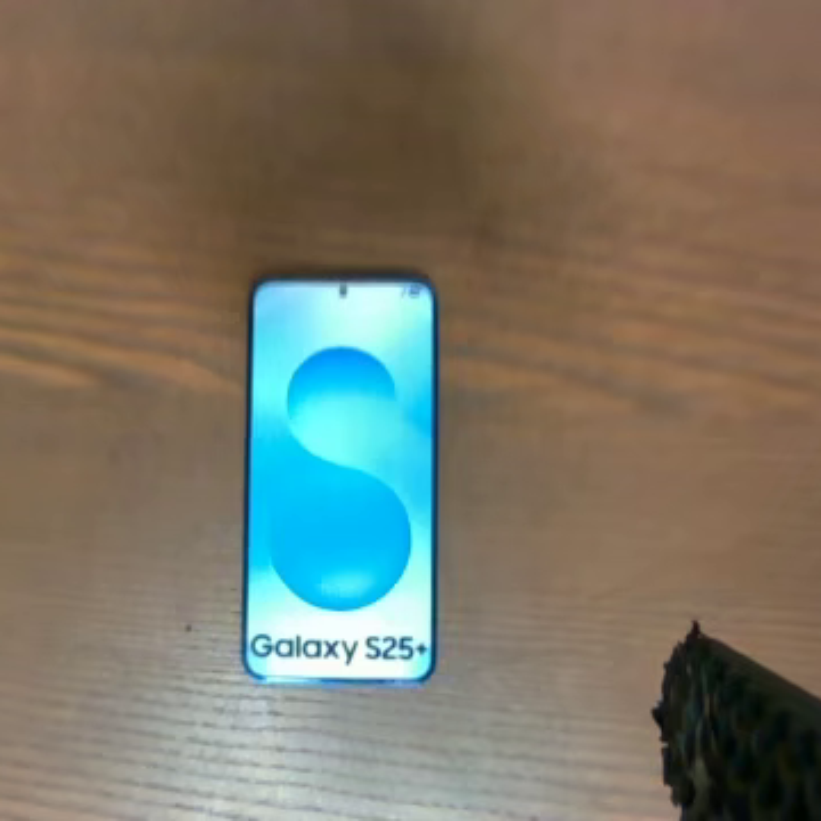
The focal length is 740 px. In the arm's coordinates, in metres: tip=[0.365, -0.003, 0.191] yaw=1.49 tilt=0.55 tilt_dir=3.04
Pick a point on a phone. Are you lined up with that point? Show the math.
Phone: at (338, 612)
Going straight down, the gripper lands at: (318, 543)
Offset right in the picture ≈ 0.008 m
Offset up in the picture ≈ -0.026 m
Picture right, in the arm's axes = (cos(yaw), sin(yaw)) = (cos(1.49), sin(1.49)) = (0.081, 0.997)
Picture up, in the arm's axes = (-sin(yaw), cos(yaw)) = (-0.997, 0.081)
Move = offset right · picture right + offset up · picture up = 0.008 · (0.081, 0.997) + (-0.026) · (-0.997, 0.081) = (0.027, 0.006) m
Goal = tip + move = (0.365, -0.003) + (0.027, 0.006) = (0.392, 0.003) m
Length of the move = √(0.027² + 0.006²) = 0.028 m
Lined up (within 0.02 m)? 0.028 ≥ 0.02, so no
